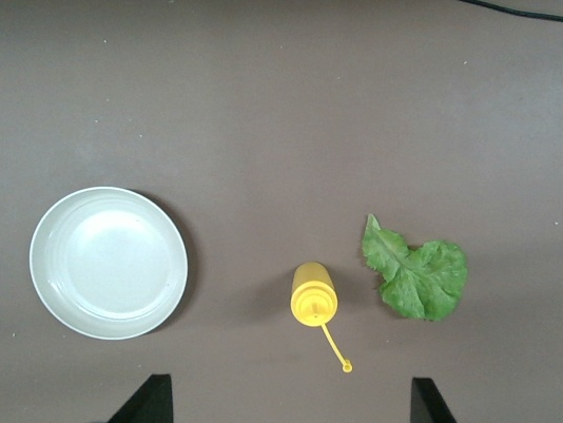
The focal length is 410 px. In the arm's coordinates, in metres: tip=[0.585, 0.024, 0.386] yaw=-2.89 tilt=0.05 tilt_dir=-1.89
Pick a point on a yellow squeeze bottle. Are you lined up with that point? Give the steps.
Yellow squeeze bottle: pixel (313, 293)
Going straight down, the gripper lands at: (304, 260)
Offset right in the picture ≈ 0.011 m
Offset up in the picture ≈ -0.014 m
Picture right, in the arm's axes = (cos(yaw), sin(yaw)) = (cos(-2.89), sin(-2.89)) = (-0.969, -0.249)
Picture up, in the arm's axes = (-sin(yaw), cos(yaw)) = (0.249, -0.969)
Move = offset right · picture right + offset up · picture up = 0.011 · (-0.969, -0.249) + (-0.014) · (0.249, -0.969) = (-0.014, 0.011) m
Goal = tip + move = (0.585, 0.024) + (-0.014, 0.011) = (0.571, 0.035) m
Distance to move = √((-0.014)² + 0.011²) = 0.018 m
Lined up (within 0.02 m)? 0.018 < 0.02, so yes
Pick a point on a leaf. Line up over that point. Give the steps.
Leaf: pixel (426, 277)
Going straight down, the gripper lands at: (304, 260)
Offset right in the picture ≈ 0.164 m
Offset up in the picture ≈ -0.026 m
Picture right, in the arm's axes = (cos(yaw), sin(yaw)) = (cos(-2.89), sin(-2.89)) = (-0.969, -0.249)
Picture up, in the arm's axes = (-sin(yaw), cos(yaw)) = (0.249, -0.969)
Move = offset right · picture right + offset up · picture up = 0.164 · (-0.969, -0.249) + (-0.026) · (0.249, -0.969) = (-0.165, -0.016) m
Goal = tip + move = (0.585, 0.024) + (-0.165, -0.016) = (0.420, 0.008) m
Distance to move = √((-0.165)² + (-0.016)²) = 0.166 m
Already lined up (within 0.02 m)? 0.166 ≥ 0.02, so no
